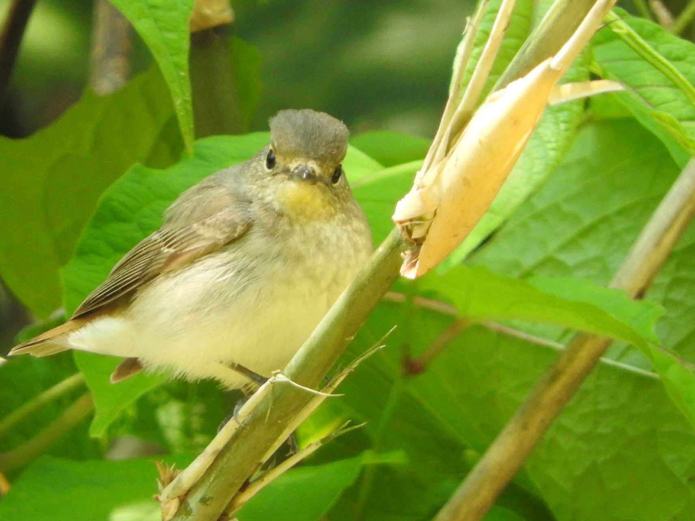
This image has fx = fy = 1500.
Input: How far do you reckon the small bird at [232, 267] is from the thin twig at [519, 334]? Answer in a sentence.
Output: The distance separating the small bird at [232, 267] and the thin twig at [519, 334] is roughly 3.7 inches.
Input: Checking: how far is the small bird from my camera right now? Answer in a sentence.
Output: From the lens, the small bird is about 18.9 inches away.
